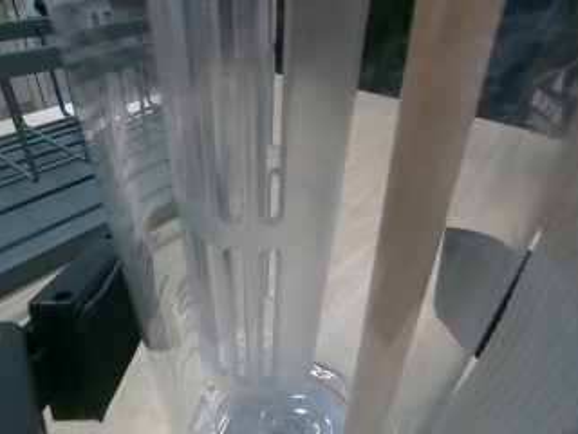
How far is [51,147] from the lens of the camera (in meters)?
0.235

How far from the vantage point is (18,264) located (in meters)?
0.174

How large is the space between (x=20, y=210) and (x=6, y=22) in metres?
0.113

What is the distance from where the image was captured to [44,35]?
232 millimetres

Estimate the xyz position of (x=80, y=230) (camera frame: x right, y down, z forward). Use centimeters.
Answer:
(-10.8, 0.7, 19.6)

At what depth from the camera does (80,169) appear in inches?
8.88

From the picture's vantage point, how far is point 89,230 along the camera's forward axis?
7.81 inches

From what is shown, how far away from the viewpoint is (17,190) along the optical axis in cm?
20.2

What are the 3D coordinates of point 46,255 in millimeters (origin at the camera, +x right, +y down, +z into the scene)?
(-119, 19, 183)

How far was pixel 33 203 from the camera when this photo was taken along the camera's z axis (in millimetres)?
200

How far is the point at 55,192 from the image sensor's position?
0.683 feet

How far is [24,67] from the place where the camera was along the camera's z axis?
146 mm

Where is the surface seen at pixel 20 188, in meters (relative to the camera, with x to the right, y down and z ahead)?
(-0.147, -0.015, 0.203)
